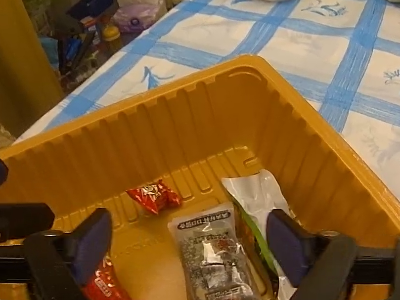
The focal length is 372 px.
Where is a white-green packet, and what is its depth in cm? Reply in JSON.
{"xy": [254, 196], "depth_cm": 23.5}
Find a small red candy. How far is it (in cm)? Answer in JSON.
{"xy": [152, 196], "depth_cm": 25.2}
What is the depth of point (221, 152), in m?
0.30
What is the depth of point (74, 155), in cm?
26.1
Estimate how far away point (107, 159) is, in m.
0.27
